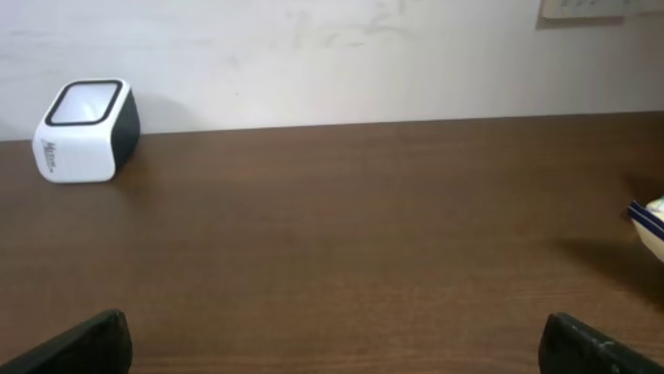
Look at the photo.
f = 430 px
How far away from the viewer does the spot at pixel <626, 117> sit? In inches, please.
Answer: About 24.8 inches
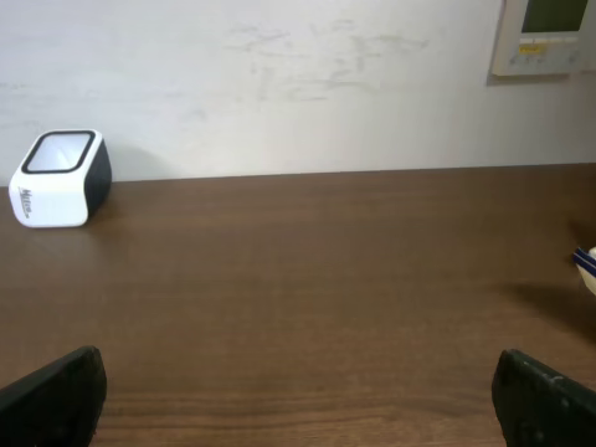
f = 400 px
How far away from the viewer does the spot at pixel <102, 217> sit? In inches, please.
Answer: About 20.3 inches
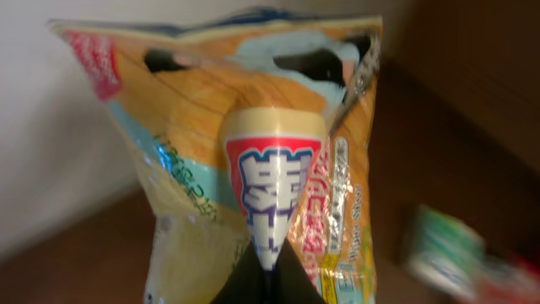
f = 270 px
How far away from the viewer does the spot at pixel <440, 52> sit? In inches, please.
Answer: About 15.9 inches
